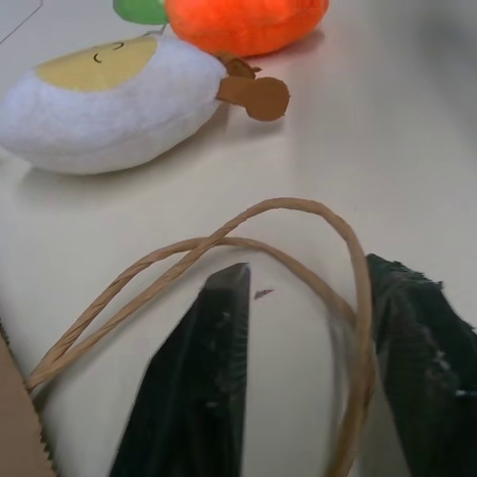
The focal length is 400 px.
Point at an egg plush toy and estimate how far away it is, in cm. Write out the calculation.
Location: (103, 108)
Opposite edges: (118, 41), (153, 157)
Size in the image = √((153 - 118)² + (157 - 41)²) = 121 px
True size ≈ 4.8 cm
Distance = focal length × true size / size in the image = 400 × 4.8 / 121 = 15.9 cm
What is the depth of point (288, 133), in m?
0.185
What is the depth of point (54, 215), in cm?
17.0
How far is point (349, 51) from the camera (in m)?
0.222
